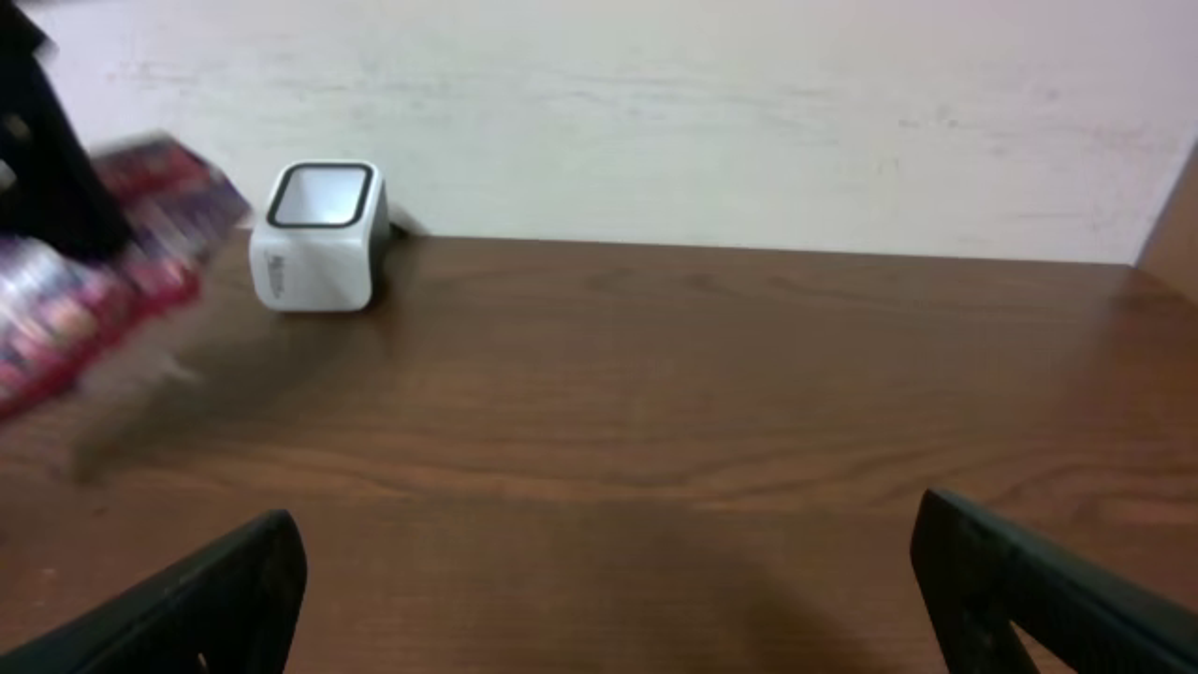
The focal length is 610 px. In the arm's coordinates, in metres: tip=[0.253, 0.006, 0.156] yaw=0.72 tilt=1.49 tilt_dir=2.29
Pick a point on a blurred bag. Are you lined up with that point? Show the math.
Blurred bag: pixel (72, 315)
Going straight down, the gripper lands: below the picture
Offset right in the picture ≈ -0.235 m
Offset up in the picture ≈ 0.173 m
Picture right, in the arm's axes = (cos(yaw), sin(yaw)) = (cos(0.72), sin(0.72)) = (0.752, 0.659)
Picture up, in the arm's axes = (-sin(yaw), cos(yaw)) = (-0.659, 0.752)
Move = offset right · picture right + offset up · picture up = -0.235 · (0.752, 0.659) + 0.173 · (-0.659, 0.752) = (-0.291, -0.025) m
Target = tip + move = (0.253, 0.006) + (-0.291, -0.025) = (-0.038, -0.019) m
Distance to move = √((-0.291)² + (-0.025)²) = 0.292 m
Lined up (within 0.02 m)? 0.292 ≥ 0.02, so no
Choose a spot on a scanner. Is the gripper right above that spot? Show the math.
Scanner: pixel (322, 236)
Going straight down, the gripper lands: below the picture
Offset right in the picture ≈ -0.202 m
Offset up in the picture ≈ 0.361 m
Picture right, in the arm's axes = (cos(yaw), sin(yaw)) = (cos(0.72), sin(0.72)) = (0.752, 0.659)
Picture up, in the arm's axes = (-sin(yaw), cos(yaw)) = (-0.659, 0.752)
Move = offset right · picture right + offset up · picture up = -0.202 · (0.752, 0.659) + 0.361 · (-0.659, 0.752) = (-0.390, 0.138) m
Target = tip + move = (0.253, 0.006) + (-0.390, 0.138) = (-0.137, 0.144) m
Distance to move = √((-0.390)² + 0.138²) = 0.414 m
Lined up (within 0.02 m)? 0.414 ≥ 0.02, so no
